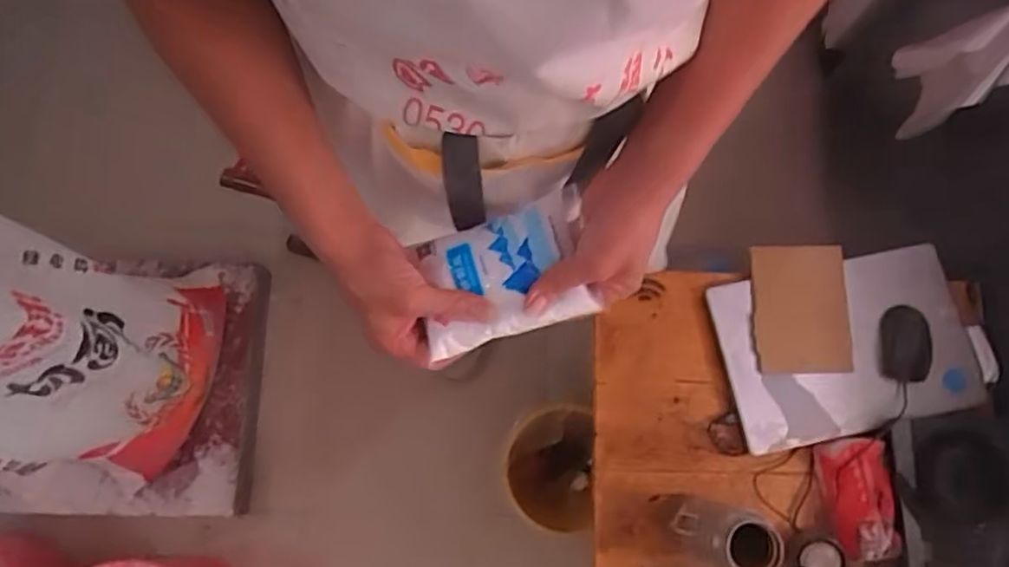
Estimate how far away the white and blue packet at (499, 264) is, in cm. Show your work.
Edges: (429, 357), (600, 302)
True size ≈ 15.5 cm
Size in pixels = √((600 - 429)² + (357 - 302)²) = 180 px
Focal length ≈ 690 px
Depth = focal length · true size / size in pixels = 690 · 15.5 / 180 = 59.4 cm
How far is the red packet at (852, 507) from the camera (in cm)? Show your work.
Edges: (847, 438), (869, 561)
True size ≈ 17.0 cm
Size in pixels = √((869 - 847)² + (561 - 438)²) = 125 px
Depth = focal length · true size / size in pixels = 690 · 17.0 / 125 = 93.8 cm
